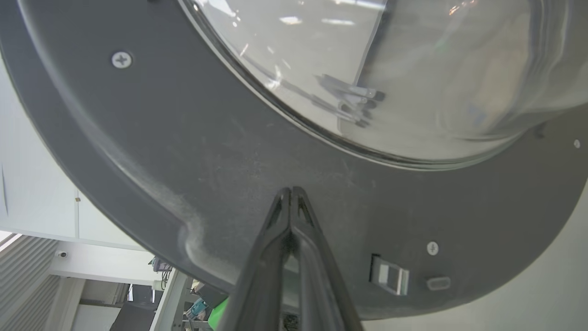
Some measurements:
Pixel 507,319 lies at roughly 16 in from the camera.
